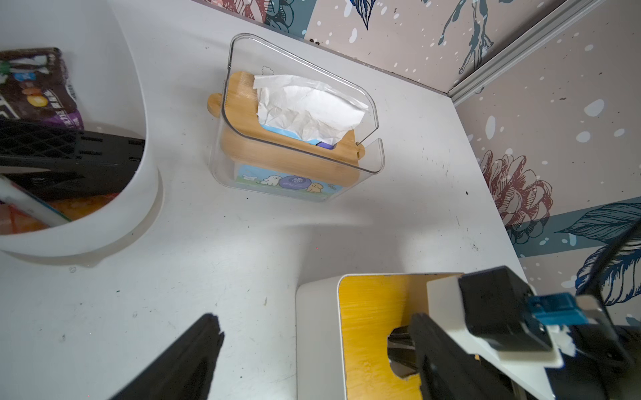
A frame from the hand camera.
Physically, the tissue paper at 301,106 is about 117 mm in length.
The estimated depth of the tissue paper at 301,106 from the camera is 237 mm.
